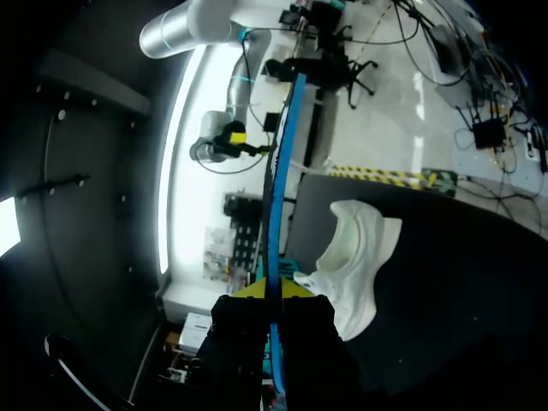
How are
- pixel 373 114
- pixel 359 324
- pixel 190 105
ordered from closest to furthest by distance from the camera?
pixel 359 324
pixel 373 114
pixel 190 105

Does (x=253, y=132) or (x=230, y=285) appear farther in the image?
(x=230, y=285)

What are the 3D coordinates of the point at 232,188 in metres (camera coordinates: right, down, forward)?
(-0.742, -0.377, 3.107)

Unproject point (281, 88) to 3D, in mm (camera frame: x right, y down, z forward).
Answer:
(119, -2223, 2769)

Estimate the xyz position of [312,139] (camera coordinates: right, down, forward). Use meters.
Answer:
(0.692, -1.317, 3.124)

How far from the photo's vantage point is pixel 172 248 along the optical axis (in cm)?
333.9

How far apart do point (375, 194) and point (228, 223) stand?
3.10m

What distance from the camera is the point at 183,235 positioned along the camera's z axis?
3273 mm

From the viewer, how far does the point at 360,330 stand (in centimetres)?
25.7

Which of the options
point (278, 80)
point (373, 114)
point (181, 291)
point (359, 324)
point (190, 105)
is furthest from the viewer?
point (181, 291)

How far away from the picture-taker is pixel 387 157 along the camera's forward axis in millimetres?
1219

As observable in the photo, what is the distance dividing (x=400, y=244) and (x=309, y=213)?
1.586 feet

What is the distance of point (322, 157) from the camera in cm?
265.9

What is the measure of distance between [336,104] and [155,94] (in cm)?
314.6

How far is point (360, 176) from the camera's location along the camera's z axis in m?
1.61

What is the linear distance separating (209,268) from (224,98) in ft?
11.01

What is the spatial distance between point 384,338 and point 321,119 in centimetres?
331.0

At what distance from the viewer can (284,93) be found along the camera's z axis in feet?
9.18

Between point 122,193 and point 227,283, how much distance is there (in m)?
2.77

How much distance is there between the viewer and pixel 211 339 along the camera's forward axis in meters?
0.06

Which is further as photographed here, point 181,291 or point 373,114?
point 181,291

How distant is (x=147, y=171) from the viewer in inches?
107.46
